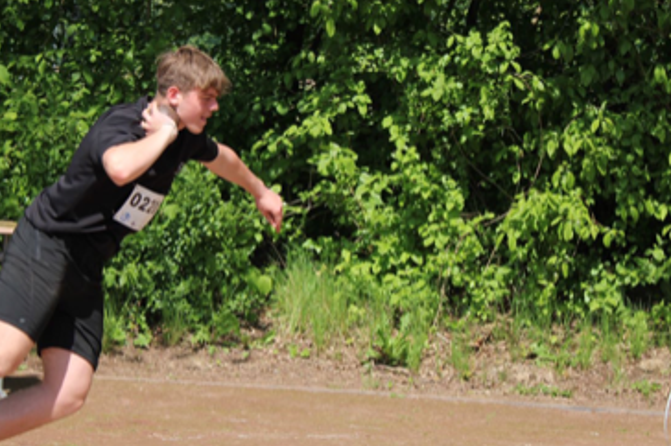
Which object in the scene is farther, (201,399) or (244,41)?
(244,41)

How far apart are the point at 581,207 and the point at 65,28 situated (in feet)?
16.0

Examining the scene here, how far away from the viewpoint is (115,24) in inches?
454

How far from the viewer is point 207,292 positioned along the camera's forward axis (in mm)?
10162

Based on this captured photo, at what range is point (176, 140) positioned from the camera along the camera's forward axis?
551cm

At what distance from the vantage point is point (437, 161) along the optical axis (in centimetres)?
1061

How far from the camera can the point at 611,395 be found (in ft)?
30.5

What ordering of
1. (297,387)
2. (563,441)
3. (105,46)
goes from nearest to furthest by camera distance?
(563,441), (297,387), (105,46)

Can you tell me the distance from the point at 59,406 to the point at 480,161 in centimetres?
600

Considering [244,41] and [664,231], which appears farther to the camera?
[244,41]

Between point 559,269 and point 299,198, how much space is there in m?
2.36

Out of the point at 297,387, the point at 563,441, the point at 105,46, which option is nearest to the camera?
the point at 563,441

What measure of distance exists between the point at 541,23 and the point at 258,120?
2548 mm

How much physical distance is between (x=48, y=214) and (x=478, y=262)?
5.66 metres

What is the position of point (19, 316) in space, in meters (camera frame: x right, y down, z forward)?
(-1.30, 0.38, 5.22)

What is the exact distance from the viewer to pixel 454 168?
1065 centimetres

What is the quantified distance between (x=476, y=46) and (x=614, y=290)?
7.20ft

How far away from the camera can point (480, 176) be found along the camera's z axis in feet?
35.5

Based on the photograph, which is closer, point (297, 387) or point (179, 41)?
point (297, 387)

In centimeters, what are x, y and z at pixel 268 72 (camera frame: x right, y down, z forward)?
(-62, -137, 1182)

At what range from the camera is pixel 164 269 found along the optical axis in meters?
10.0

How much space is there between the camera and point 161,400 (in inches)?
326

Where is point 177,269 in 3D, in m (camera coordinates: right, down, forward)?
(-1.24, 0.37, 10.04)
